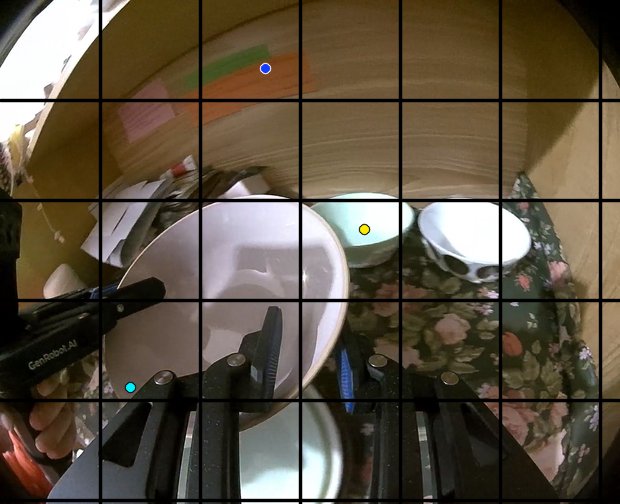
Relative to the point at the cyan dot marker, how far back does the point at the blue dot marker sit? My estimate is 155 mm.
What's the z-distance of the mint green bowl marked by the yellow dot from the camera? That's 341 mm.
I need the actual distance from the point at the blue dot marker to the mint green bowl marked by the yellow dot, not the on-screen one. Around 274 mm.
